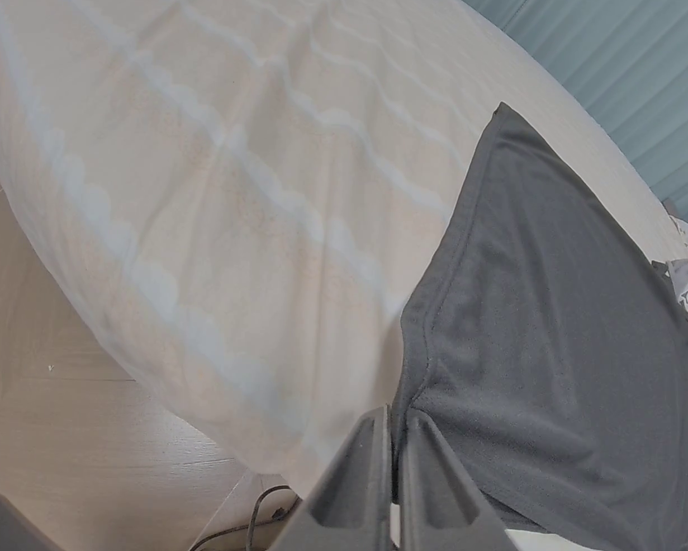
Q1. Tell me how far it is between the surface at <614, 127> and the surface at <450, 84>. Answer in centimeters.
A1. 151.2 centimeters.

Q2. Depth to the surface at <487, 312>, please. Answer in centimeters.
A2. 15.5 centimeters.

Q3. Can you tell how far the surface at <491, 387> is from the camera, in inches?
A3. 5.3 inches.

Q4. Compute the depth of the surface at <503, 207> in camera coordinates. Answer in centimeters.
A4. 20.7 centimeters.

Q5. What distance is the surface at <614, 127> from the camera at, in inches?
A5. 38.6 inches.

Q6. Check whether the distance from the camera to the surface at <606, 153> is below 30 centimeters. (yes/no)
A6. No.

